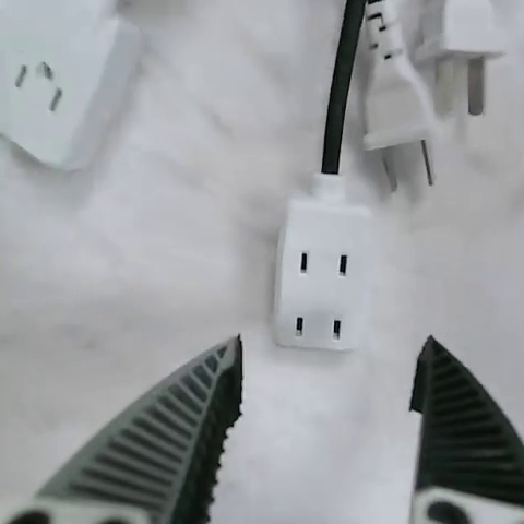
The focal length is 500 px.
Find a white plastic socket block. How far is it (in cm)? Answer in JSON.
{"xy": [58, 60], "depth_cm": 13.5}
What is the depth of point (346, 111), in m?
0.14
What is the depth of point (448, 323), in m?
0.16
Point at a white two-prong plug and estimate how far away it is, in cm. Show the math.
Pixel: (397, 98)
Opposite edges: (368, 90), (427, 89)
Size in the image = √((427 - 368)² + (90 - 89)²) = 59 px
True size ≈ 1.6 cm
Distance from the camera = focal length × true size / size in the image = 500 × 1.6 / 59 = 13.6 cm
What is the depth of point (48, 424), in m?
0.19
